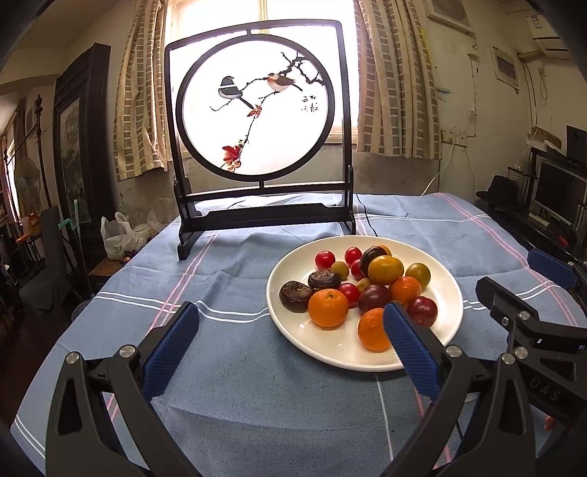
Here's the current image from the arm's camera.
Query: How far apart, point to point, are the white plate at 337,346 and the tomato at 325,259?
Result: roughly 14.3 centimeters
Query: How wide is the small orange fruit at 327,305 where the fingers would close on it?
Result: 4.4 centimeters or so.
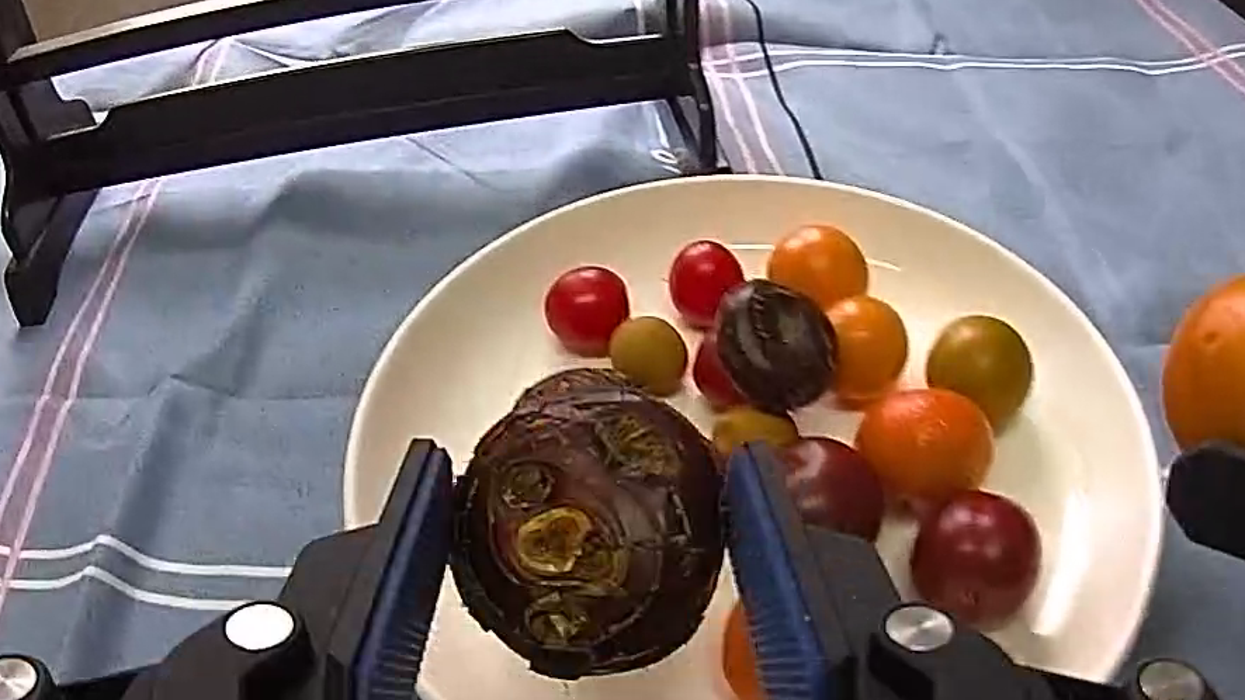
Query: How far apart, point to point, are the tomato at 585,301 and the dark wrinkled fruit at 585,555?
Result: roughly 19.6 centimeters
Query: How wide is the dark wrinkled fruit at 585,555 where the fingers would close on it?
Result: 4.0 centimeters or so.
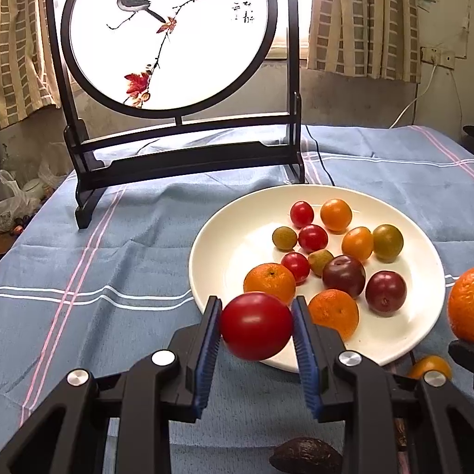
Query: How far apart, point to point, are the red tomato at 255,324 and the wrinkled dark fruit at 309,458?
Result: roughly 10.4 centimeters
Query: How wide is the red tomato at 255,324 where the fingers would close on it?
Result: 2.9 centimeters or so.
